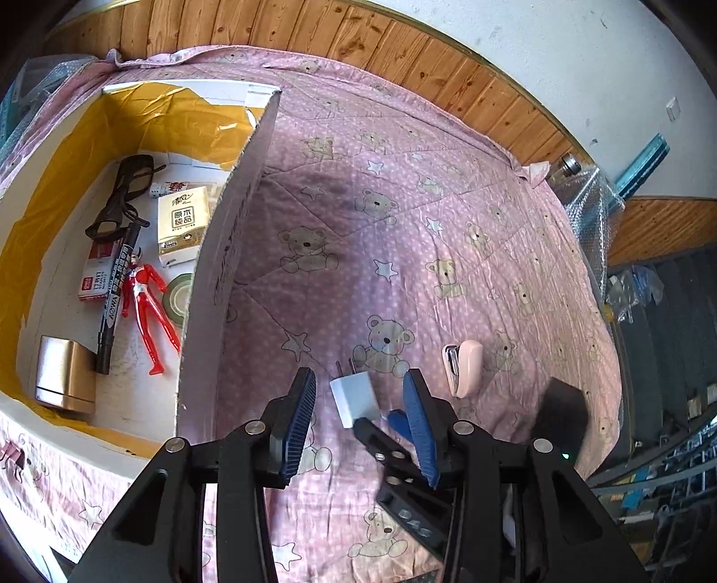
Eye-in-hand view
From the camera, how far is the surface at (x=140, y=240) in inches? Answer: Measured from the camera, the surface at (x=140, y=240) is 8.1 in away.
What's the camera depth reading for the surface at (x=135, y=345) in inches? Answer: As far as I can tell, the surface at (x=135, y=345) is 6.8 in from the camera.
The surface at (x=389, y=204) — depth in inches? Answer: From the viewpoint of this photo, the surface at (x=389, y=204) is 14.0 in away.
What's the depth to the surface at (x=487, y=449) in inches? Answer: The distance between the lens and the surface at (x=487, y=449) is 2.6 in.
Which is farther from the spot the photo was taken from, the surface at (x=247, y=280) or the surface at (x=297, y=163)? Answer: Between the surface at (x=247, y=280) and the surface at (x=297, y=163), the one lying at greater depth is the surface at (x=297, y=163).
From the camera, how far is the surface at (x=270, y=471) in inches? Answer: From the viewpoint of this photo, the surface at (x=270, y=471) is 2.6 in away.
